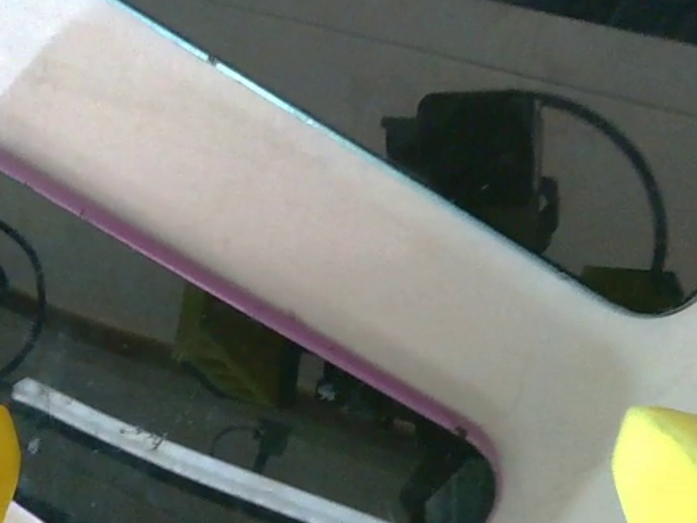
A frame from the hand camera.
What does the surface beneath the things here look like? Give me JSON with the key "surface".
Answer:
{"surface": "plain, pale beige surface"}
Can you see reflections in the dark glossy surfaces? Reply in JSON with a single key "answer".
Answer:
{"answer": "yes"}
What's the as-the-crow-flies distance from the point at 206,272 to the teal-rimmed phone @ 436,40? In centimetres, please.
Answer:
6.8 cm
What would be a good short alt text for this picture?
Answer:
Close-up of two dark, glossy, phone-like objects, one edged in purple and one in teal, with yellow gripper tips at the edges.
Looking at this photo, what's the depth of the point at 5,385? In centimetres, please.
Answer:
14.3 cm
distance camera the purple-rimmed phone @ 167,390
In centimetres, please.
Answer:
13.6 cm
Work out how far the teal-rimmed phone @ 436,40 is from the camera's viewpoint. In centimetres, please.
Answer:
11.4 cm
